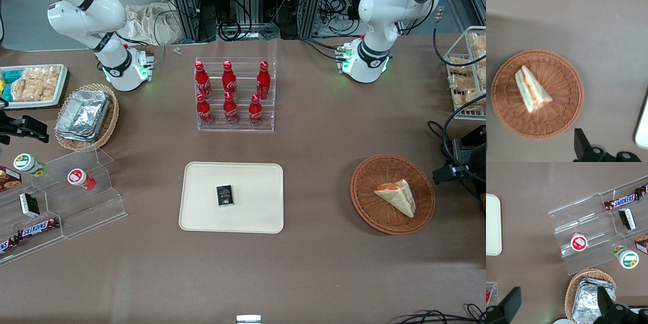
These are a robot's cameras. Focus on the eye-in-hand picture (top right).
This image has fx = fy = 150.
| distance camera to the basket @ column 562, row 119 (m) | 0.514 |
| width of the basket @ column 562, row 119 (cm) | 29.3 |
